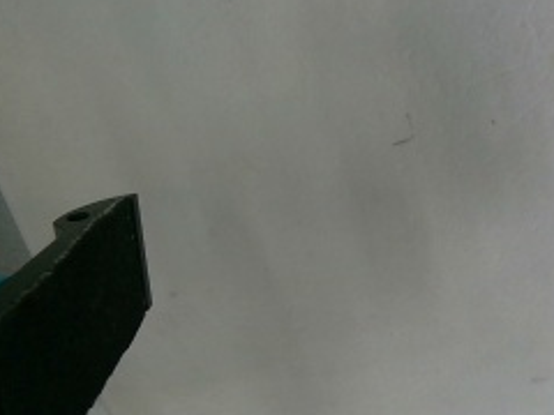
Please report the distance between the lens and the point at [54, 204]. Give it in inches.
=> Maybe 5.1 inches.
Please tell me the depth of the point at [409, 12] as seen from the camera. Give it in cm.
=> About 11.1 centimetres.
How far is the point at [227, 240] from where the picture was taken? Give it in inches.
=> The point at [227, 240] sits about 5.1 inches away.
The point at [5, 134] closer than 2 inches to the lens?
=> no
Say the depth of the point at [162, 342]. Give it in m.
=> Approximately 0.140 metres.
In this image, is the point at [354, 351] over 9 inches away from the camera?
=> no
